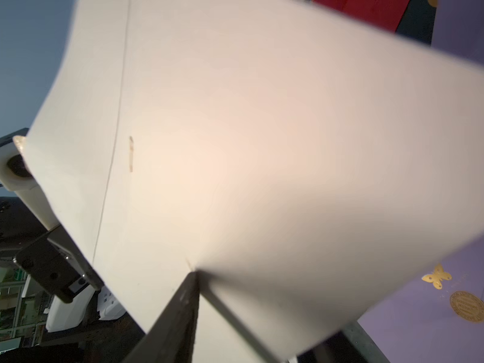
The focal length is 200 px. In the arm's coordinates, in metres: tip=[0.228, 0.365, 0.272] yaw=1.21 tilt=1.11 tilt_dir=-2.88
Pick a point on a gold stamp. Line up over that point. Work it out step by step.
Gold stamp: at (467, 305)
Going straight down, the gripper lands at: (240, 286)
Gap right in the image ≈ 0.049 m
Gap up in the image ≈ -0.033 m
Image right, in the arm's axes = (cos(yaw), sin(yaw)) = (cos(1.21), sin(1.21)) = (0.353, 0.936)
Image up, in the arm's axes = (-sin(yaw), cos(yaw)) = (-0.936, 0.353)
Move = gap right × image right + gap up × image up = 0.049 × (0.353, 0.936) + (-0.033) × (-0.936, 0.353) = (0.048, 0.034) m
Goal = tip + move = (0.228, 0.365) + (0.048, 0.034) = (0.276, 0.399) m
Distance to move = √(0.048² + 0.034²) = 0.059 m
Lined up already (within 0.02 m)? 0.059 ≥ 0.02, so no
